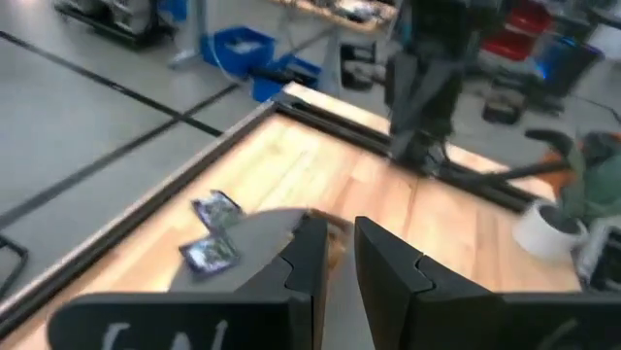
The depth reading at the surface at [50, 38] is 100 inches.
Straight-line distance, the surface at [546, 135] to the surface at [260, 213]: 89 inches.
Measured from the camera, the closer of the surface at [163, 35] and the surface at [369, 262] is the surface at [369, 262].
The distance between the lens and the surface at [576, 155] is 21 inches.
